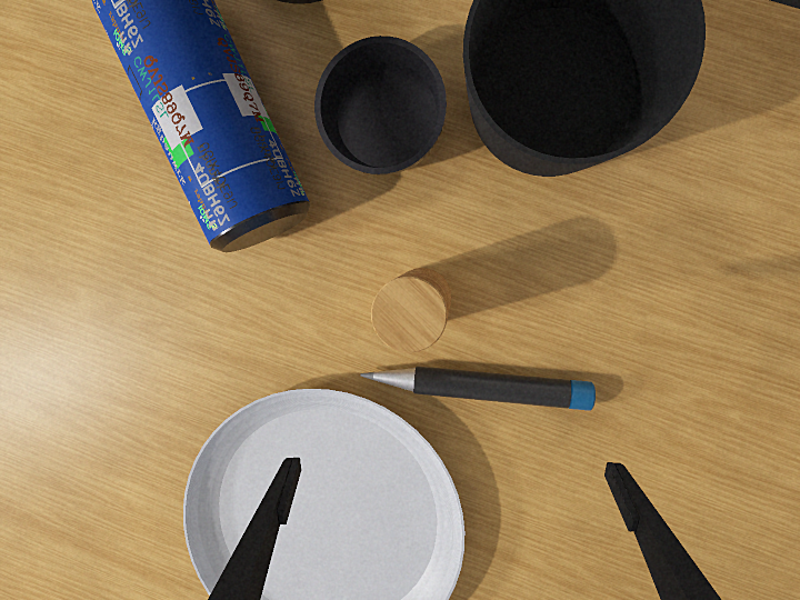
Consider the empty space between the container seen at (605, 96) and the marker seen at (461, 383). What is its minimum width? 102 millimetres
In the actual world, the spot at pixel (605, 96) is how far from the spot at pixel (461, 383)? 159 millimetres
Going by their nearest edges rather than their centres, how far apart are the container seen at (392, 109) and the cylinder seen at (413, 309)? 48 millimetres
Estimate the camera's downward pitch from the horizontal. 81°
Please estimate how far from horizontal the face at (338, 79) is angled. 83°
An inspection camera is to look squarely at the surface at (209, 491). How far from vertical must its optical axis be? 36°
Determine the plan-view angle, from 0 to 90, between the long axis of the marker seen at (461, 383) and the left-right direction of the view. 4°
